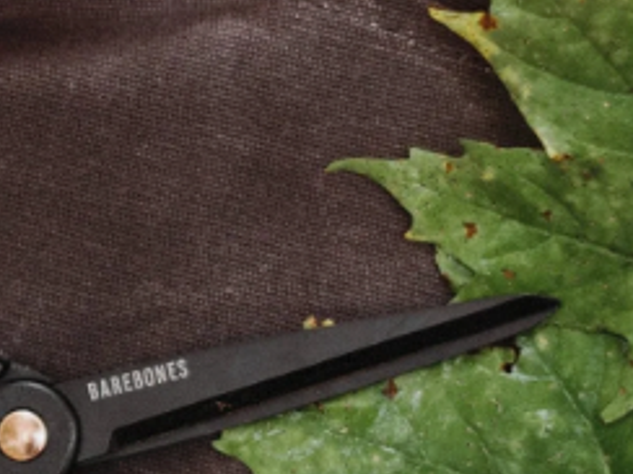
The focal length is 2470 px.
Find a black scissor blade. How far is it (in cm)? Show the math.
Position in the image: (278, 374)
Endpoints: (81, 426), (553, 306)
Size in pixels = sqrt((553 - 81)**2 + (426 - 306)**2) = 487 px
Actual size ~ 9.5 cm
Distance from the camera = focal length * actual size / size in pixels = 2470 * 9.5 / 487 = 48.2 cm
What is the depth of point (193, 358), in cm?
48.6
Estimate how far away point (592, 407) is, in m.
0.473
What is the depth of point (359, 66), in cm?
48.8
